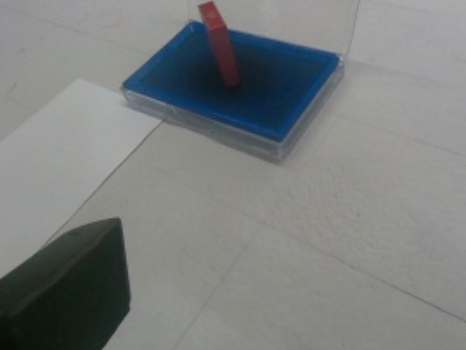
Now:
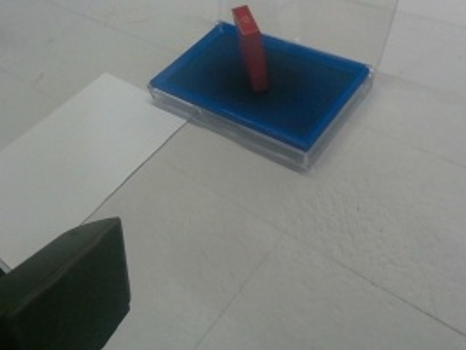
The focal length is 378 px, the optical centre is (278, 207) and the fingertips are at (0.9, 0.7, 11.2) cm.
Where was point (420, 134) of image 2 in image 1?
[392, 118]
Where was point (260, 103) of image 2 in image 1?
[233, 98]
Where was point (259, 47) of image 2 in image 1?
[227, 41]
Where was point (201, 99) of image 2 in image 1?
[175, 98]
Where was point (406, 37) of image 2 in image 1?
[374, 25]
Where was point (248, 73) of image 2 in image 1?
[219, 69]
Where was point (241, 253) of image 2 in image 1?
[221, 247]
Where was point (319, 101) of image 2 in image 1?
[291, 92]
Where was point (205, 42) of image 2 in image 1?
[176, 42]
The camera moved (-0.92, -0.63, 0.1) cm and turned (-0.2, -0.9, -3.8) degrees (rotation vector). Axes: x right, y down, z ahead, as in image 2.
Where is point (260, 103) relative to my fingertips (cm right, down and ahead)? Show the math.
Same point in image 1: (233, 98)
Lens distortion: small
Without the rotation = (233, 98) rotated by (0.2, 0.9, 3.8) degrees = (246, 94)
Shift in x = 246 - 260 = -14 px
Pixels from centre = 246 - 278 = -32 px
Depth = (focal length * move right - pixels from centre * move ahead) / shift = (378 * (-0.92) - (-32) * 0.1) / (-14) = (-347.76 - (-3.2)) / (-14) = -344.56 / (-14) = 24.6 cm
Right of the camera = (x - centre x) * depth / focal length = (260 - 278) * 24.6 / 378 = -1.2 cm
Down from the camera = (y - centre y) * depth / focal length = (103 - 207) * 24.6 / 378 = -6.8 cm
From the fingertips = (right, down, depth) - fingertips = (-1.2, -6.8, 24.6) - (0.9, 0.7, 11.2) = (-2.1, -7.5, 13.4) cm
Between the fingers? no
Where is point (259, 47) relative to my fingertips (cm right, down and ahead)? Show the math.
Same point in image 1: (227, 41)
Lens distortion: small
Without the rotation = (227, 41) rotated by (0.2, 0.9, 3.8) degrees = (244, 37)
Shift in x = 244 - 259 = -15 px
Pixels from centre = 244 - 278 = -34 px
Depth = (focal length * move right - pixels from centre * move ahead) / shift = (378 * (-0.92) - (-34) * 0.1) / (-15) = (-347.76 - (-3.4)) / (-15) = -344.36 / (-15) = 23.0 cm
Right of the camera = (x - centre x) * depth / focal length = (259 - 278) * 23.0 / 378 = -1.2 cm
Down from the camera = (y - centre y) * depth / focal length = (47 - 207) * 23.0 / 378 = -9.7 cm
From the fingertips = (right, down, depth) - fingertips = (-1.2, -9.7, 23.0) - (0.9, 0.7, 11.2) = (-2.1, -10.4, 11.8) cm
Between the fingers? no
